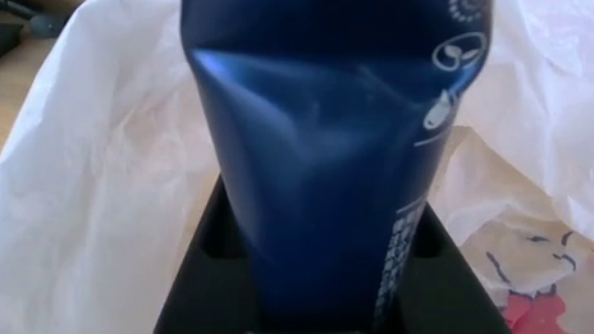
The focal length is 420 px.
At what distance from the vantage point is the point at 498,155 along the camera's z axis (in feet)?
0.65

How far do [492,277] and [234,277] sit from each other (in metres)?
0.16

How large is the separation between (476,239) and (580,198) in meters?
0.05

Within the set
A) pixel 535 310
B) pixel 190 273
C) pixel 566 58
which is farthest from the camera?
pixel 535 310

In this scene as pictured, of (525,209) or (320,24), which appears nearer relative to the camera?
(320,24)

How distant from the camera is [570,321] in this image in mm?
180

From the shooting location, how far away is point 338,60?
0.05 m

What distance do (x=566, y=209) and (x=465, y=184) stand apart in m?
0.04

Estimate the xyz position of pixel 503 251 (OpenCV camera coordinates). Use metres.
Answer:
(0.095, 0.039, 0.201)

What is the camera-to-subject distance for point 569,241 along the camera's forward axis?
0.19 meters

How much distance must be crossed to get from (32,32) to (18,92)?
108 mm

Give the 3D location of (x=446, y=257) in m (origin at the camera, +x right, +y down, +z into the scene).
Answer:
(0.028, 0.017, 0.083)

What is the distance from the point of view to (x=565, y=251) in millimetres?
195

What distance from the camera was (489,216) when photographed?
0.682ft

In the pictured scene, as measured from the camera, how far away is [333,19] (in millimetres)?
44

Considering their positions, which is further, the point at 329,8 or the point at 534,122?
the point at 534,122

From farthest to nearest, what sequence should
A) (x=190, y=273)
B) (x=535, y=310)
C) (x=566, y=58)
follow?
(x=535, y=310), (x=566, y=58), (x=190, y=273)

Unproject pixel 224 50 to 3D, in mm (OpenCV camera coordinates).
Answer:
(-8, -14, 49)

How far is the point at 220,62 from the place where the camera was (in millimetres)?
49

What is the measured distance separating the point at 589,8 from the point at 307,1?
5.44 inches

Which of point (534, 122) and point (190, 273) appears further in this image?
point (534, 122)

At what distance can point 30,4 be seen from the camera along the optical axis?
404mm

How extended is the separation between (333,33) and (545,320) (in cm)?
18.3
